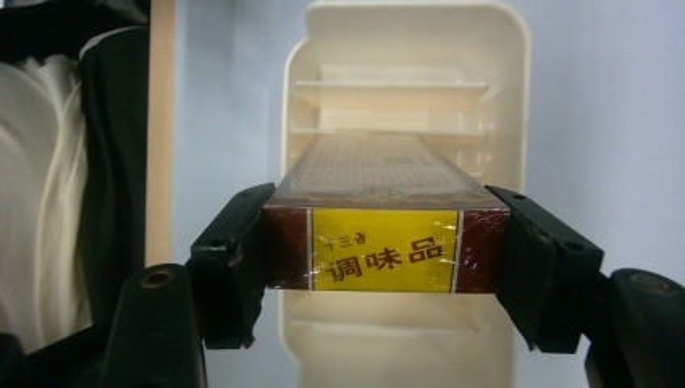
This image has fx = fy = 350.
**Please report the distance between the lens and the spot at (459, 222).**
The spot at (459, 222) sits about 3.2 inches away.

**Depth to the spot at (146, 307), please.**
Roughly 2.4 inches from the viewpoint.

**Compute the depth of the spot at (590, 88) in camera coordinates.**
10.8 inches or so.

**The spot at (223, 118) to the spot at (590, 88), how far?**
Roughly 11.7 inches.

